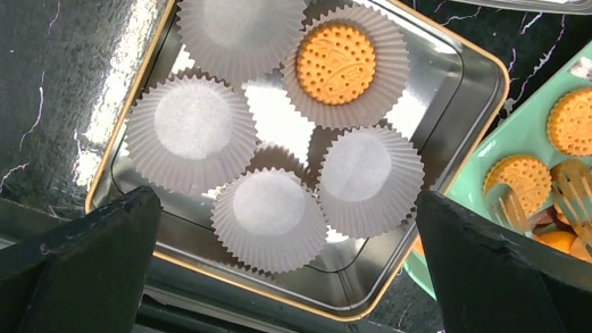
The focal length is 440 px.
(1) Is the tray at pixel (455, 96) sitting left or right of the fingertips?
Solution: right
(2) How far is the tray at pixel (455, 96) beyond where the jaws currently end, along the gripper axis in centimetres?
Solution: 13.1
